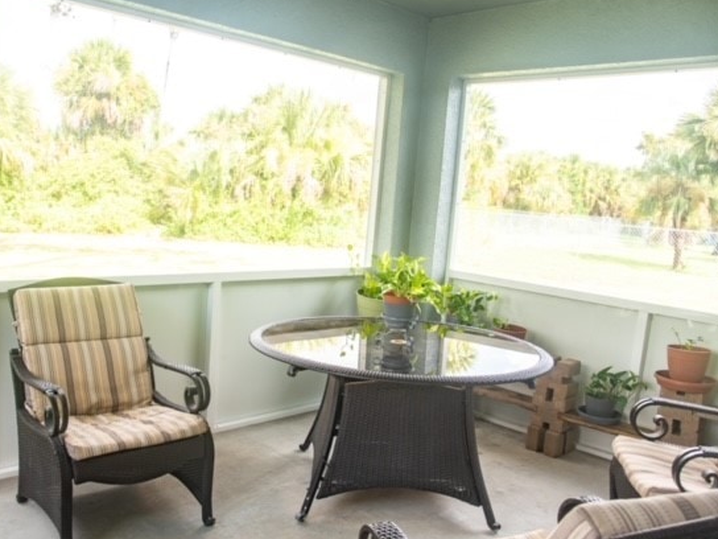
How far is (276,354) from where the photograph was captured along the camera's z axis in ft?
9.19

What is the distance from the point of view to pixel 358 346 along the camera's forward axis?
3.11m

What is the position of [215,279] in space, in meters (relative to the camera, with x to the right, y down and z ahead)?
(-0.82, 0.06, 3.72)

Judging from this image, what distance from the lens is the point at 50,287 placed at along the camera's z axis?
9.68ft

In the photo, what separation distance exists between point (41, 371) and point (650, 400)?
100 inches

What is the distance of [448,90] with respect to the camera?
4.48 metres

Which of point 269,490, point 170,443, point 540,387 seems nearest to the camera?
point 170,443

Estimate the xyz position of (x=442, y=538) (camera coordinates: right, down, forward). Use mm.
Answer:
(350, 1124, 2753)

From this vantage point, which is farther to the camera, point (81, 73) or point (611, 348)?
point (611, 348)

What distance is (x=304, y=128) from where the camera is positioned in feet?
13.7

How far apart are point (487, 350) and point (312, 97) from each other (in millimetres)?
1997

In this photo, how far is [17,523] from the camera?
2598 millimetres

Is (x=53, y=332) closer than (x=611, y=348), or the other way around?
(x=53, y=332)

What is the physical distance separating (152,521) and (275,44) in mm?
2649

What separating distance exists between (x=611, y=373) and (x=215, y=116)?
107 inches

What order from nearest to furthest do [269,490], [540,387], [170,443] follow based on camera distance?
[170,443] < [269,490] < [540,387]

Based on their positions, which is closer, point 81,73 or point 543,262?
point 81,73

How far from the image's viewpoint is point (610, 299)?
12.7ft

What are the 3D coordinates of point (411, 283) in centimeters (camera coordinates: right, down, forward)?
(28, 8, 358)

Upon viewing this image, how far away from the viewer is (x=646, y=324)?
3724 millimetres

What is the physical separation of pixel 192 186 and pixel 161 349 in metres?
0.92

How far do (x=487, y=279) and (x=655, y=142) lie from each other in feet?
4.35

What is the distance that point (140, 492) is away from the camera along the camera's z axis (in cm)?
296
